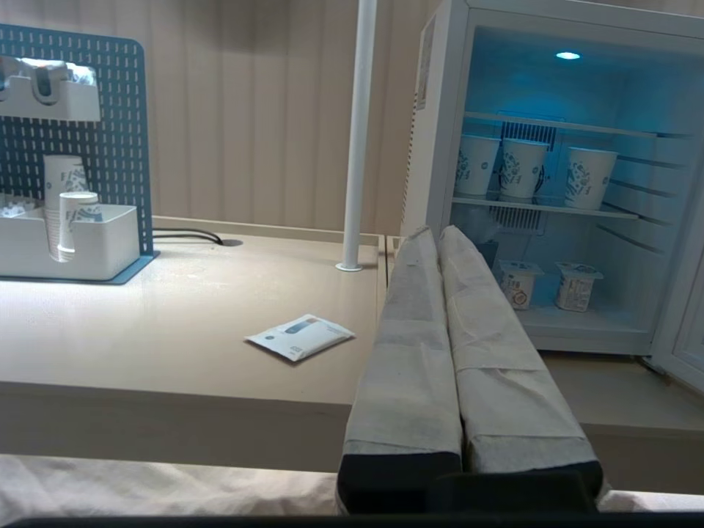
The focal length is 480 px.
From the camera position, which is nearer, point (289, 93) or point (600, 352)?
point (600, 352)

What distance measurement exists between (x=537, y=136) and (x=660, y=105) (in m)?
0.183

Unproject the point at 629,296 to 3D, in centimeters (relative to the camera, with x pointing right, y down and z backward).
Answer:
(42.4, 4.9, -69.5)

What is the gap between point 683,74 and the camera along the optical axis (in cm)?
60.4

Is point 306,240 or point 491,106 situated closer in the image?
point 491,106

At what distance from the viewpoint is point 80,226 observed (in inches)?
31.73

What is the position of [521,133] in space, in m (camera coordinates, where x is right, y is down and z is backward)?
(0.281, -0.217, -0.774)

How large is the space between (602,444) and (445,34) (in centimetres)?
51.5

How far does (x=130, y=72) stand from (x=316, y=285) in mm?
488

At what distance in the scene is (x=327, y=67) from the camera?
108.6cm

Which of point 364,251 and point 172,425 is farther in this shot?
point 364,251

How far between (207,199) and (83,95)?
1.306 ft

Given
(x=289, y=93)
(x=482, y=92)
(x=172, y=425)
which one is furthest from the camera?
(x=289, y=93)

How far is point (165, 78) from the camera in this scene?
1106 mm

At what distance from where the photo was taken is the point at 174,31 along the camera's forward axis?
1.074 m

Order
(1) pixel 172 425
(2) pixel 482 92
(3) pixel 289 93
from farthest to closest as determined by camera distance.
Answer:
1. (3) pixel 289 93
2. (2) pixel 482 92
3. (1) pixel 172 425

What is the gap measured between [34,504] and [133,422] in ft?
1.271

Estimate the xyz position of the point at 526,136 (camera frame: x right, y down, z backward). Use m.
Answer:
(0.292, -0.212, -0.777)

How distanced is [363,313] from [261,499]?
0.327 metres

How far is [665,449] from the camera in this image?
1.754 feet

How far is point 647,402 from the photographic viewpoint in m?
0.574

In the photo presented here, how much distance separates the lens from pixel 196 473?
32.39 inches

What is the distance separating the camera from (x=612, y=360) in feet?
2.211
